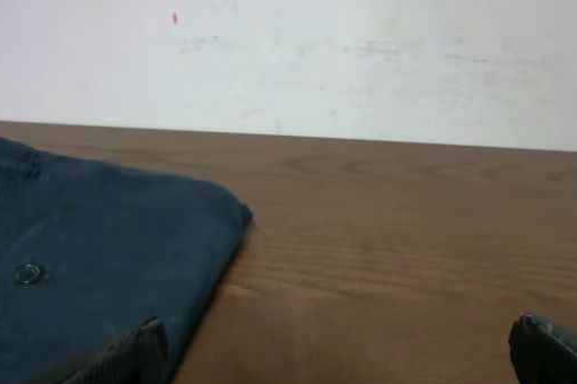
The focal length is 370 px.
Question: Looking at the image, are the gripper's fingertips to the left or to the right of the dark button at (x=28, y=271)?
Answer: right

Question: moving the folded shorts at (x=79, y=271) right: does that increase its distance from the gripper? (yes/no)
Answer: no

Question: Would the fingertips undershoot the dark button at (x=28, y=271) if the gripper advanced 20 centimetres? (yes/no)
Answer: no

